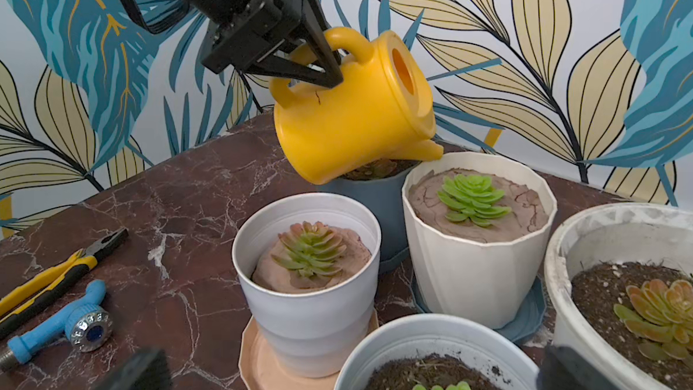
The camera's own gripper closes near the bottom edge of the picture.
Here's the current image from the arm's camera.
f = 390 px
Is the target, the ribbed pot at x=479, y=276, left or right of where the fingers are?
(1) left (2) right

2

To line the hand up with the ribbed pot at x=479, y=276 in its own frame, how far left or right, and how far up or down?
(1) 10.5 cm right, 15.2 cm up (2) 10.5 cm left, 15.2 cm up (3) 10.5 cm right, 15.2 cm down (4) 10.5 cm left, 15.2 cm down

3

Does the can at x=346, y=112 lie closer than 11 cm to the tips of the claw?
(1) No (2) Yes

1

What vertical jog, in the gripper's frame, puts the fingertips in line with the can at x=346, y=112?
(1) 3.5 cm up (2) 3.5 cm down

2

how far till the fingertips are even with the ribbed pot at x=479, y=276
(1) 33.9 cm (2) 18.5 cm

2

